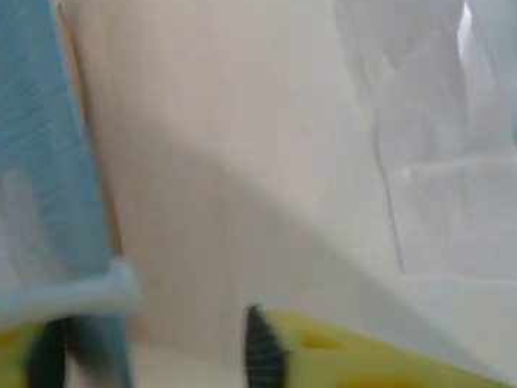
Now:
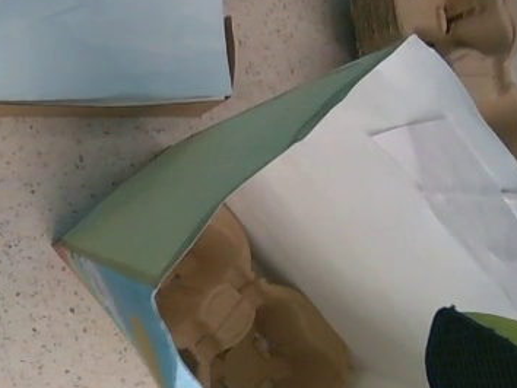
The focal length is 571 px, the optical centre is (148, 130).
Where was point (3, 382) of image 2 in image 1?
out of view
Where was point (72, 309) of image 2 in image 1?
out of view
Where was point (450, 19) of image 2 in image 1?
out of view
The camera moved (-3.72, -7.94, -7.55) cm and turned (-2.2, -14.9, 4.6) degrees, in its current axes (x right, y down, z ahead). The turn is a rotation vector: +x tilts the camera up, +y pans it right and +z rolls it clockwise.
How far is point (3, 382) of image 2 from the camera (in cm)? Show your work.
Match in image 1: out of view, so can't triangulate
Depth: about 37.1 cm
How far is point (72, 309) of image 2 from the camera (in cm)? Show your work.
Match in image 1: out of view, so can't triangulate
Depth: about 38.9 cm
